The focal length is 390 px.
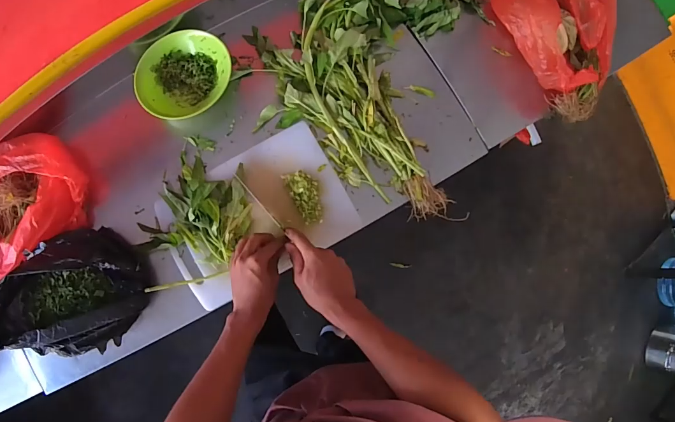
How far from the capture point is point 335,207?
65.1cm

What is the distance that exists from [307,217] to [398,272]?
99.3cm

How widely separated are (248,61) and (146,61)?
18.8 centimetres

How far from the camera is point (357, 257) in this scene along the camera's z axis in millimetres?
1538

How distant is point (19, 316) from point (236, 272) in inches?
18.58

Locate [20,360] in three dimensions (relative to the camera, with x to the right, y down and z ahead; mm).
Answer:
(-622, 300, 543)

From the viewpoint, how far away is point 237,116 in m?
0.654

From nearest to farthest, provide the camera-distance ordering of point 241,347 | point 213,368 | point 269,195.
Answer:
point 213,368, point 241,347, point 269,195

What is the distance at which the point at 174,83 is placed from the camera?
0.637 meters

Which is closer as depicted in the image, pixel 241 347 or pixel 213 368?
pixel 213 368

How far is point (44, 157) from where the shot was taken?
0.524 metres

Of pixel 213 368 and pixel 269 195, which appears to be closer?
pixel 213 368

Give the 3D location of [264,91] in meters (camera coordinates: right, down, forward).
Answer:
(-0.125, -0.213, 0.662)

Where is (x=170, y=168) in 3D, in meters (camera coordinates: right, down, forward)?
(-0.289, -0.077, 0.634)

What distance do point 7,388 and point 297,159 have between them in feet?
2.559

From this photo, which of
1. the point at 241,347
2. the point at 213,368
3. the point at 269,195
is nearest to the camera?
the point at 213,368

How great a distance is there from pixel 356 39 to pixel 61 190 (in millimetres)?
585

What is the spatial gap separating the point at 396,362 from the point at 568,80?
1.942 feet

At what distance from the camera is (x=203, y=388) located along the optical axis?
40.5 cm

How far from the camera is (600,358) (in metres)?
1.591

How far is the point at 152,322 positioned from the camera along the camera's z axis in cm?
59.7

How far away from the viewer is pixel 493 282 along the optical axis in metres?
1.566
